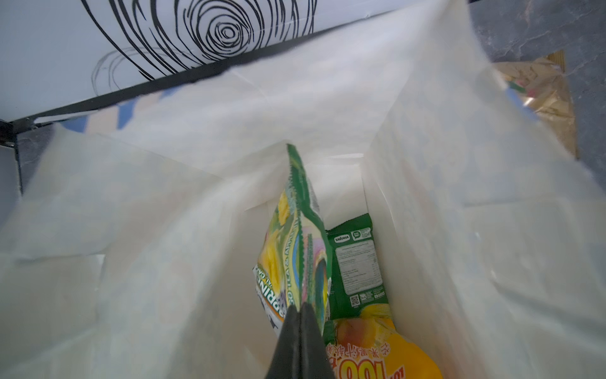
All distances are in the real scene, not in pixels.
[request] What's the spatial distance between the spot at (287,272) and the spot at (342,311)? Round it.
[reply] 22 centimeters
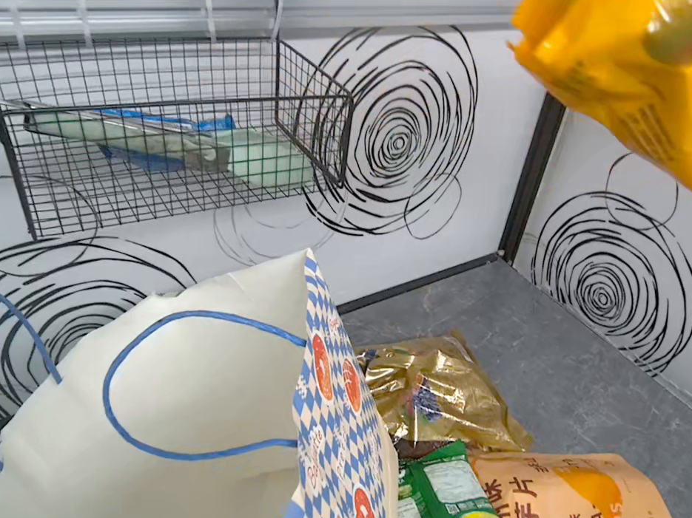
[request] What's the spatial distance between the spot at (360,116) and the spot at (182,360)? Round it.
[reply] 42 centimeters
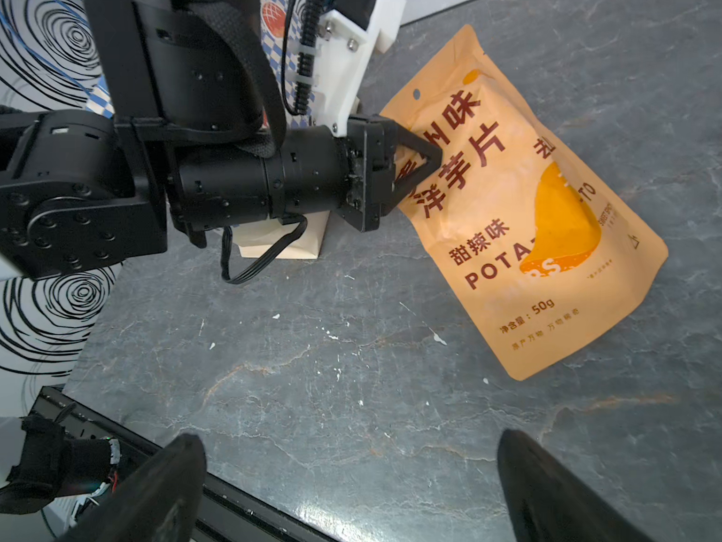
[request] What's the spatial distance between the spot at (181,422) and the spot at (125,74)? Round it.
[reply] 43 centimeters
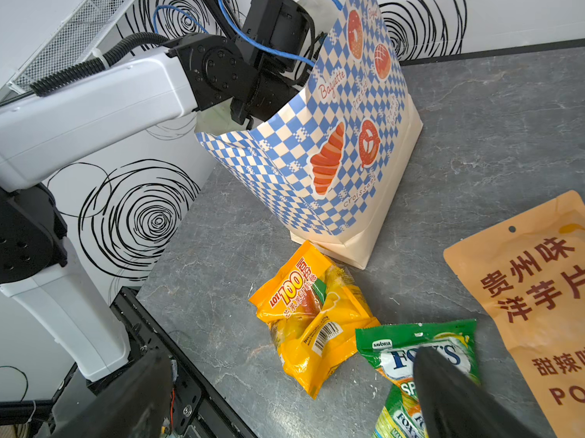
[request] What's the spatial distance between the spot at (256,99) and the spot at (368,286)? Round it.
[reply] 29 centimeters
